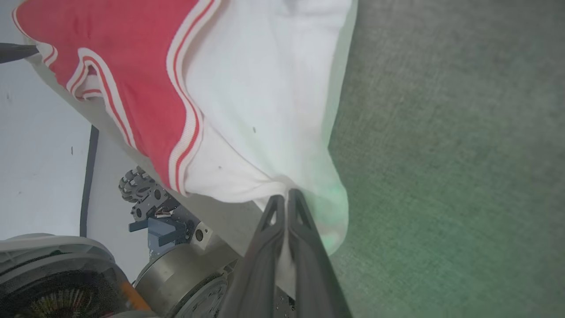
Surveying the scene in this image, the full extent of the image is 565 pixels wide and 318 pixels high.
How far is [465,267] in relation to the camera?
94 mm

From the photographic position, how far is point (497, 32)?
0.074 m

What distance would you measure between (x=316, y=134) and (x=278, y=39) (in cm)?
4.6

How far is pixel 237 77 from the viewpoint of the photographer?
0.113 m

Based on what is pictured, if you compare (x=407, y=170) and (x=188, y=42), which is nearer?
(x=407, y=170)

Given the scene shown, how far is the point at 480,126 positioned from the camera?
8.2 centimetres

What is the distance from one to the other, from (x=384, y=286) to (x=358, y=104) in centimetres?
9.6

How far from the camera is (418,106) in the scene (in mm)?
90

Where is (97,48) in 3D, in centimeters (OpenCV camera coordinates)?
(-15.7, -9.3, 17.9)

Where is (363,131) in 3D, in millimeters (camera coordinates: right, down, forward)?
(38, -12, 103)

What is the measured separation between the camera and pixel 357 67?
0.098m

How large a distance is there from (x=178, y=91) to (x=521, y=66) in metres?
0.163

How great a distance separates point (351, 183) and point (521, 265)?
7.5 centimetres

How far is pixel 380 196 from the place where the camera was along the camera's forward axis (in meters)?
0.105

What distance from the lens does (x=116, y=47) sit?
16.5 centimetres

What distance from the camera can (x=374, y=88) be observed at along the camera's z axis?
0.097 metres

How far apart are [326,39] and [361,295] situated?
132mm

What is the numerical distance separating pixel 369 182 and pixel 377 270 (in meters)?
0.049

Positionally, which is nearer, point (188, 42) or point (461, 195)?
point (461, 195)

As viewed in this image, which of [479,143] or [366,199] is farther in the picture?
[366,199]

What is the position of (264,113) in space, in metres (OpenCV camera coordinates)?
(-0.009, -0.022, 0.109)
